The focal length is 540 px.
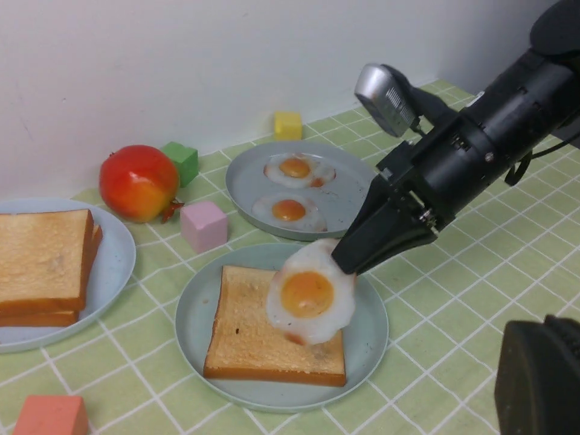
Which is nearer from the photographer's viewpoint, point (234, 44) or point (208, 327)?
point (208, 327)

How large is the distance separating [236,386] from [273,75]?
41.8 centimetres

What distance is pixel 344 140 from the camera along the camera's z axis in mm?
769

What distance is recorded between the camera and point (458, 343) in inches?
19.49

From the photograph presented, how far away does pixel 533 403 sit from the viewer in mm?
86

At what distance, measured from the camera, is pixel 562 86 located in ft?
1.16

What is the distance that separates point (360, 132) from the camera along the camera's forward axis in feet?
2.60

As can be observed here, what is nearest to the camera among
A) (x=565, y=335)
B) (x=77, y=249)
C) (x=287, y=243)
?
(x=565, y=335)

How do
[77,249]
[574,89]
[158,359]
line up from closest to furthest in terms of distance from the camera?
[574,89] → [158,359] → [77,249]

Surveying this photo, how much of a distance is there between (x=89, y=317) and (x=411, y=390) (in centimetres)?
27.5

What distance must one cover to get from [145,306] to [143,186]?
0.392 feet

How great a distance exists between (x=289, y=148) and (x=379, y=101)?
328mm

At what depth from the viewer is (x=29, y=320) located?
468 millimetres

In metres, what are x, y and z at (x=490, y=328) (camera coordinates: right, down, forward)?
(0.193, 0.108, 0.513)

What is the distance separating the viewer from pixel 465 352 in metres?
0.49

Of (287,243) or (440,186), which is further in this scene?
(287,243)

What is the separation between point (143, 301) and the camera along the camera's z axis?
1.664 ft

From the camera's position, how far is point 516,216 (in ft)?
2.17

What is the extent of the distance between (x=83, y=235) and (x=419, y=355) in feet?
1.06

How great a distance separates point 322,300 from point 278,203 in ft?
0.72

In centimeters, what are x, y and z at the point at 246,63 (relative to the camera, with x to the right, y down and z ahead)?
(-5.2, -18.7, 67.2)

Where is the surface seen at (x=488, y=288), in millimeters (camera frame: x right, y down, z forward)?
(207, 74, 556)

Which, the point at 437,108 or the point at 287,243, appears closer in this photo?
the point at 437,108
